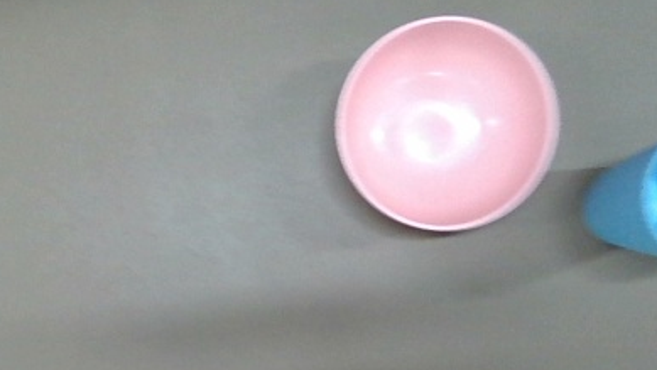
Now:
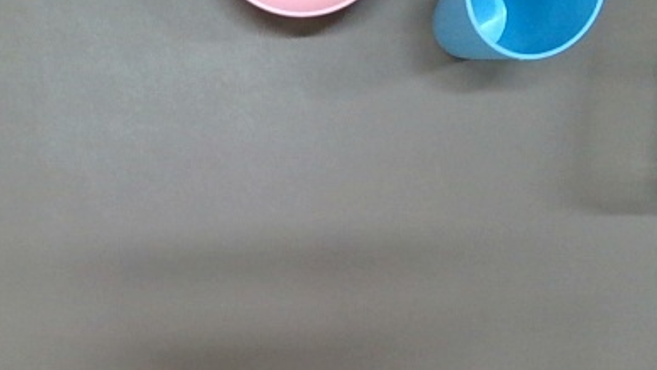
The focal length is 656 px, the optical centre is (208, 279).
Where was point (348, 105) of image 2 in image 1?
[498, 306]
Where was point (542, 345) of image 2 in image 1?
out of view
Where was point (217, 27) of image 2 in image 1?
[351, 237]
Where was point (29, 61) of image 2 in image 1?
[160, 283]
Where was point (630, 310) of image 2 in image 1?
out of view
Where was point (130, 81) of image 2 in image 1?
[264, 296]
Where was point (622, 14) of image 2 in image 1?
out of view
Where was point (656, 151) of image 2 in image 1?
out of view
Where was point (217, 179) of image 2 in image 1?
out of view
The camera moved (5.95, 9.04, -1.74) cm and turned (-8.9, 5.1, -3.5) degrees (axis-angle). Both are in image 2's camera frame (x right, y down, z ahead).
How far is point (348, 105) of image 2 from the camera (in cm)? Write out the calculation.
Match in image 1: (498, 306)
Lens distortion: small
Without the rotation = (498, 306) rotated by (8.9, -5.1, 3.5) degrees = (432, 220)
Shift in y = 220 - 105 = 115 px
Pixels from centre = 220 - 279 = -59 px
Depth = (focal length * move down - pixels from centre * move ahead) / shift = (656 * 9.04 - (-59) * (-1.74)) / 115 = (5930.24 - 102.66) / 115 = 5827.58 / 115 = 50.7 cm
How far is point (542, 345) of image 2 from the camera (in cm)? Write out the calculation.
Match in image 1: out of view, so can't triangulate
Depth by eye ~ 53.8 cm
